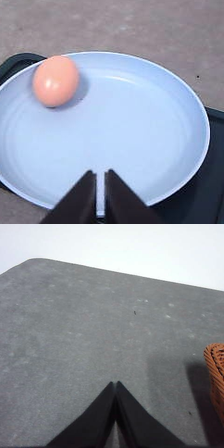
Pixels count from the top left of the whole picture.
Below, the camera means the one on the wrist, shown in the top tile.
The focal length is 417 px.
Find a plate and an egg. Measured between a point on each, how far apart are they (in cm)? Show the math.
Plate: at (147, 139), depth ≈ 38.3 cm
Egg: at (55, 80), depth ≈ 39.2 cm
Offset across the image ≈ 10.1 cm
Depth offset = 39.2 − 38.3 = 0.9 cm
Total distance = √(offset across the image² + depth offset²) = √(10.1² + 0.9²) = 10.1 cm
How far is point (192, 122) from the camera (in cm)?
38.2
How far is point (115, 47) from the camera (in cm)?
51.1
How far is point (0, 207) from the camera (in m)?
0.334
